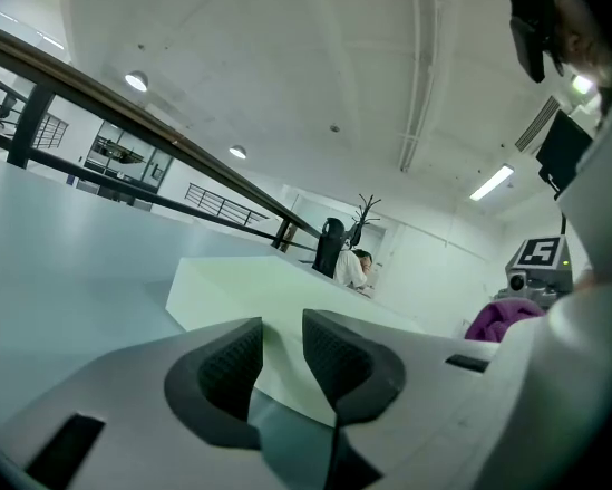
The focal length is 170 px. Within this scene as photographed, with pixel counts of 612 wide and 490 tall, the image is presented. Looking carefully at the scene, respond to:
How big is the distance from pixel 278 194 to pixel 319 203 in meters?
1.289

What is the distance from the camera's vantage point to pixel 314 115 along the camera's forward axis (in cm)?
305.4

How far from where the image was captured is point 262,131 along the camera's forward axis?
3.920m

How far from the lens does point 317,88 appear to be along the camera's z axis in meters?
2.362

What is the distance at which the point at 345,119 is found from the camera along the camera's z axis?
2.976 meters

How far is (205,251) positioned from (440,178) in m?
5.051

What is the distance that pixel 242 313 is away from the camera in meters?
0.130

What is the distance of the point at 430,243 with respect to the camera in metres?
3.715

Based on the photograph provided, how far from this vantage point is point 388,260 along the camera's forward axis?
4.036m

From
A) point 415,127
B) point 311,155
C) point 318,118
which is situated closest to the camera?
point 415,127

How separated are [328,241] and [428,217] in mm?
3527

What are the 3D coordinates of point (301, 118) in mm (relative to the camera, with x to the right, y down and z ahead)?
(-42, -2869, 3240)

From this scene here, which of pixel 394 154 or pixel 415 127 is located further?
pixel 394 154

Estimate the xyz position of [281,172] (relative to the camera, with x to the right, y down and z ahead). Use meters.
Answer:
(-0.680, -2.080, 4.501)

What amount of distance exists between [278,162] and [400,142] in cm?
321.9

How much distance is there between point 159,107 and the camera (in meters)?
2.898

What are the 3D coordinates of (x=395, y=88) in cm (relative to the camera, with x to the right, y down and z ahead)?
(151.3, -243.3, 190.8)

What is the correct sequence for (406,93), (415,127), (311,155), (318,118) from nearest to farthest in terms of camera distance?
(406,93) → (415,127) → (318,118) → (311,155)

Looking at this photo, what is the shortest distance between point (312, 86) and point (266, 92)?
1.025m

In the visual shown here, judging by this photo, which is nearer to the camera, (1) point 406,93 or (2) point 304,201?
(1) point 406,93

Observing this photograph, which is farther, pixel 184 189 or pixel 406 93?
pixel 184 189

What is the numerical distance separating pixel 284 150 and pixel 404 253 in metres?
4.247

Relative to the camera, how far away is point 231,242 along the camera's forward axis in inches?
23.20
